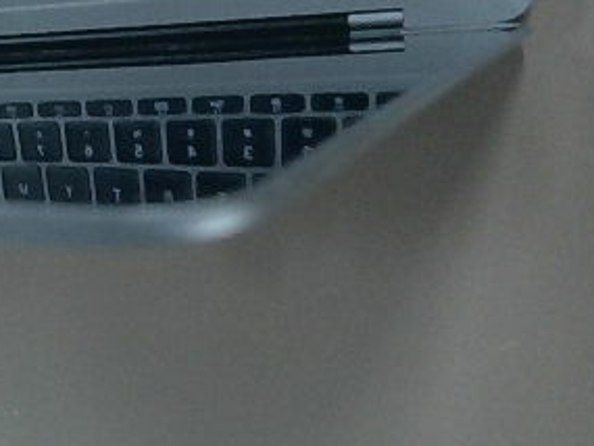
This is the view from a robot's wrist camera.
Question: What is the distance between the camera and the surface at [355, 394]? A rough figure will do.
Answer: 29 centimeters.

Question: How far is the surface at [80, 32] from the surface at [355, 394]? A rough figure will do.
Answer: 14 centimeters.

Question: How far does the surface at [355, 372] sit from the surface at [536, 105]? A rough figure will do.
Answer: 9 centimeters.

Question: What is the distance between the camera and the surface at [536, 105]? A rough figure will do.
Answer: 26 centimeters.

